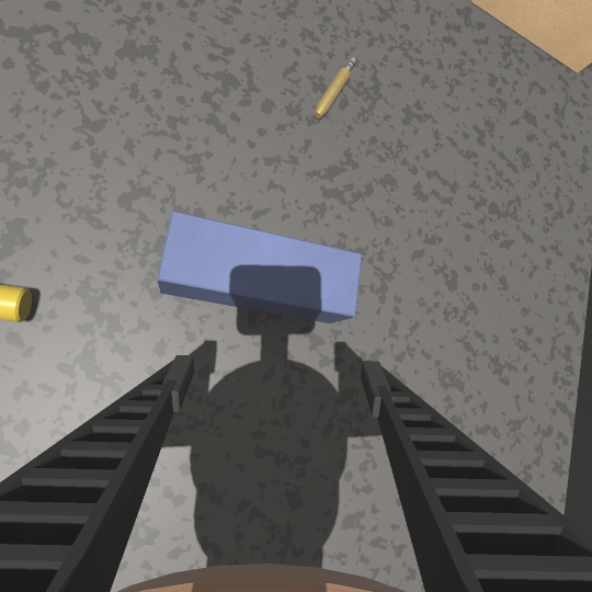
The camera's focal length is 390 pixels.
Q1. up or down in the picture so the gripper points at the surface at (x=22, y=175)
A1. up

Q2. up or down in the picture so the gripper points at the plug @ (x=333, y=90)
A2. up

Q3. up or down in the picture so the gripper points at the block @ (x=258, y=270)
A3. up

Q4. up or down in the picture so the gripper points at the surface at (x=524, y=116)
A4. up

